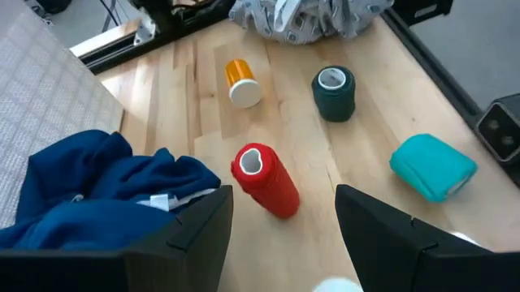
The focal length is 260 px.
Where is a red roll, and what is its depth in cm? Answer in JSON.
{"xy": [258, 171], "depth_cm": 20.2}
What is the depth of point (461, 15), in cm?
143.2
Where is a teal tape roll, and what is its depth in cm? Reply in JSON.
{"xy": [333, 85], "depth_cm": 29.0}
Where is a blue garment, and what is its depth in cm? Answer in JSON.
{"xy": [87, 166], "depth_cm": 26.7}
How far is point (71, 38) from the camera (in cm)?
285.2
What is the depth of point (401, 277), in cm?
6.4
